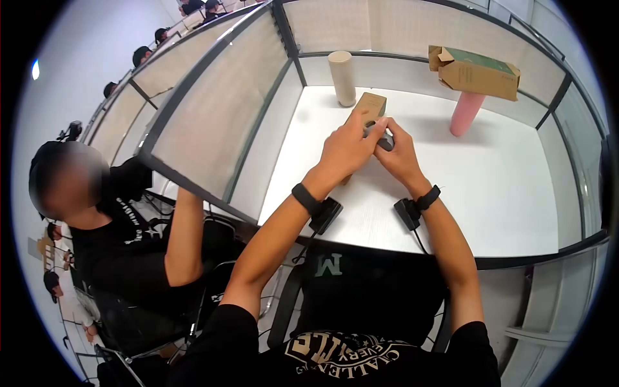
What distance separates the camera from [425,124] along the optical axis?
1.552ft

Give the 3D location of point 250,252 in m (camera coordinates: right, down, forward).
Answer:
(-0.104, 0.110, 0.303)

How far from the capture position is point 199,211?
0.33m

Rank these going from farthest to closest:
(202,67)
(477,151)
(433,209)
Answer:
(477,151) > (433,209) > (202,67)

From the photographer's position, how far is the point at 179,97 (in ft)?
0.68

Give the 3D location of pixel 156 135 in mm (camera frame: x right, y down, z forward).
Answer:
(-198, -62, 185)

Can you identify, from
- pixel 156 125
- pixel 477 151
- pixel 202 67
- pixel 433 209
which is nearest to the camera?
pixel 156 125

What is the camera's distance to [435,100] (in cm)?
49.6

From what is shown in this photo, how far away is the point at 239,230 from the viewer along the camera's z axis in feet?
2.40

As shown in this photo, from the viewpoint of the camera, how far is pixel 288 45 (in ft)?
1.55

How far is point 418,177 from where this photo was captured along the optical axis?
34.4 cm

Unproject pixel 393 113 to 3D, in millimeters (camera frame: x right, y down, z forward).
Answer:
(224, -203, 501)

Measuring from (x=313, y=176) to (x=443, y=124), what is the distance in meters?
0.43

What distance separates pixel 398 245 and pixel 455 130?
1.166ft

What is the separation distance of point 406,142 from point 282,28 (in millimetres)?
446

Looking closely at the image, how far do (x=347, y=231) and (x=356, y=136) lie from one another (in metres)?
0.20

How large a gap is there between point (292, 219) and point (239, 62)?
0.32 meters

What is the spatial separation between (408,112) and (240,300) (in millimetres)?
591

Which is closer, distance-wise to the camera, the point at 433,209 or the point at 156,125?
the point at 156,125

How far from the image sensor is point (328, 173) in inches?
12.45

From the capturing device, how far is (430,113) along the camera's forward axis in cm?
48.2

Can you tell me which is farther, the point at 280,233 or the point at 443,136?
the point at 443,136
